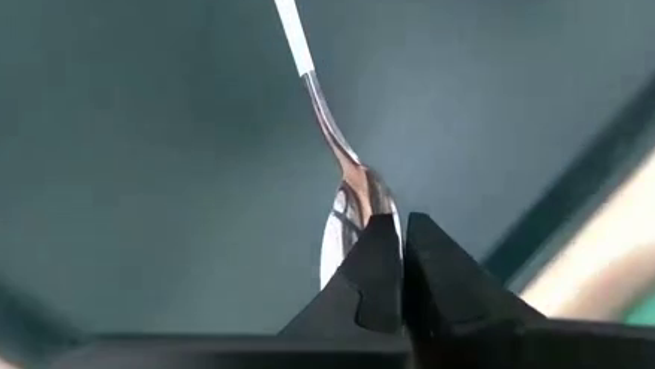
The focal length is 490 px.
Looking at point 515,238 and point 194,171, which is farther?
point 515,238

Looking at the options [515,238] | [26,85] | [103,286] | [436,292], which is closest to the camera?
[436,292]

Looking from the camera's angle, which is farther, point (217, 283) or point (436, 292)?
point (217, 283)

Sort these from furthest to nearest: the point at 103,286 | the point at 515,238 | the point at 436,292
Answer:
1. the point at 515,238
2. the point at 103,286
3. the point at 436,292

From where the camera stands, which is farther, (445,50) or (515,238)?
(515,238)

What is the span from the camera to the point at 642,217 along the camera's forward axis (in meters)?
0.285

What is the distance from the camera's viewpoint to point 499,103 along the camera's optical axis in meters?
0.253

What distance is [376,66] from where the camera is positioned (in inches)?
9.42

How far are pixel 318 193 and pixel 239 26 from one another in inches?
3.54

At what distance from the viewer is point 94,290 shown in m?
0.242

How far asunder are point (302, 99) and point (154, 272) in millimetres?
112

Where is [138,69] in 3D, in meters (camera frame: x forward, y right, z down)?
(0.224, -0.088, -0.053)

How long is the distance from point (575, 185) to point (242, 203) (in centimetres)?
17.9

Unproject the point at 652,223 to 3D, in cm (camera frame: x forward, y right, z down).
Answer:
(28.7, 19.6, 2.3)

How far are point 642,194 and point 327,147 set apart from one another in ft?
0.632

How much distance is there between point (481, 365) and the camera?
52 millimetres

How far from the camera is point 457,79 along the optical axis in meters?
0.247

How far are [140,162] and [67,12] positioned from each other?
7.4cm

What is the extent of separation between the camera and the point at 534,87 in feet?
0.835

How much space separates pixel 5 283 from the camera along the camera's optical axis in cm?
23.6

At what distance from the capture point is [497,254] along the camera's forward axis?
268 mm

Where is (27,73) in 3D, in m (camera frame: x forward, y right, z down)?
(0.218, -0.135, -0.050)
